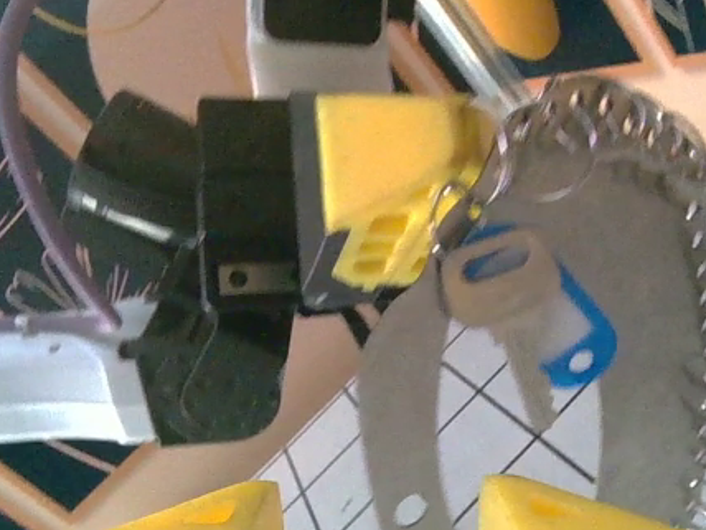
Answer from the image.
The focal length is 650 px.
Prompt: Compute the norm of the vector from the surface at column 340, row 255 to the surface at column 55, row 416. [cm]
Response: approx. 21.8 cm

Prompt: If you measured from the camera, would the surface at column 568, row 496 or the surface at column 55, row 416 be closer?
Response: the surface at column 568, row 496

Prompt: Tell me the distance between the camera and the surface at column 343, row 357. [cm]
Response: approx. 83.1 cm

